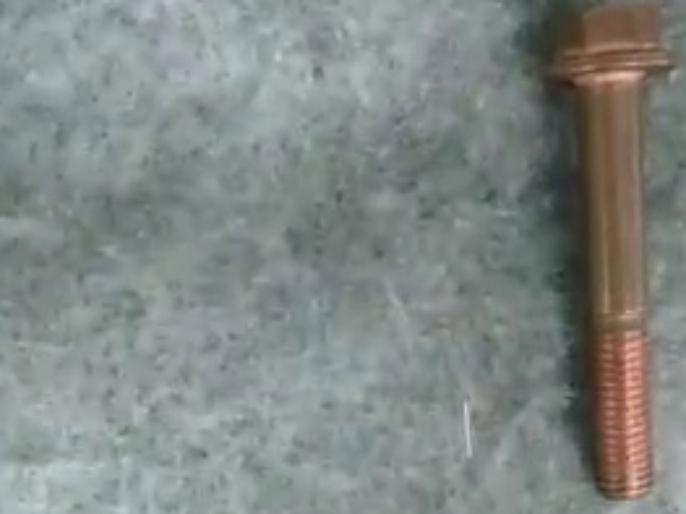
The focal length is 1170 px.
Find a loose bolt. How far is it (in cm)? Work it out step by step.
Location: (616, 246)
Edge pixels: (609, 3), (609, 497)
Apparent size = 497 - 3 = 494 px
Physical size: about 7.5 cm
Distance = focal length * physical size / apparent size = 1170 * 7.5 / 494 = 17.8 cm
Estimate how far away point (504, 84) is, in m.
0.18
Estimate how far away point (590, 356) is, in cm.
18.8
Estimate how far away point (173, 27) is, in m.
0.18
